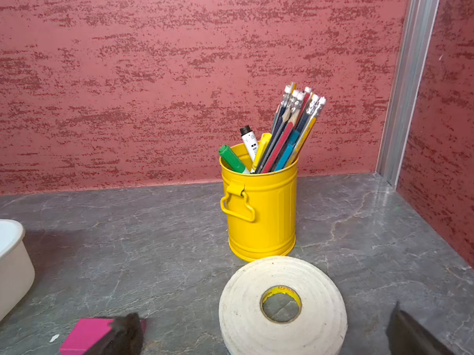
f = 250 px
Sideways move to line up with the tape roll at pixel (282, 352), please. 1.7 centimeters to the right
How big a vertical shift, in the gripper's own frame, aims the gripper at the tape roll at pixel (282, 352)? 12.4 centimeters down
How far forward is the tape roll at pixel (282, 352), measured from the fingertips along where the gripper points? 7.0 centimeters
